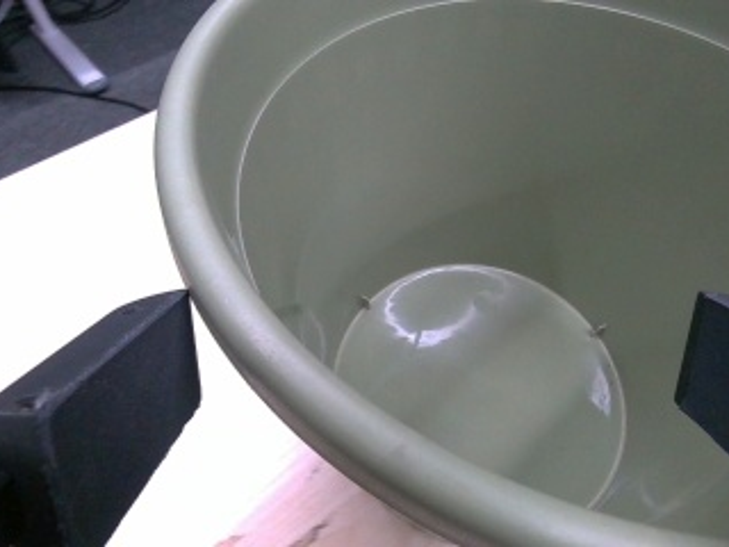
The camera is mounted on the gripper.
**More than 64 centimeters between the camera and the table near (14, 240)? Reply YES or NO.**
NO

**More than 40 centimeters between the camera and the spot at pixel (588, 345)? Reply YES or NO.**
NO

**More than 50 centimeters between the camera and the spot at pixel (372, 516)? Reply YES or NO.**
NO

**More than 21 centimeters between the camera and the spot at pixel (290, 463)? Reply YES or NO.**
YES

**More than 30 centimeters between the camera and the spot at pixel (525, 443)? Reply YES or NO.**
NO

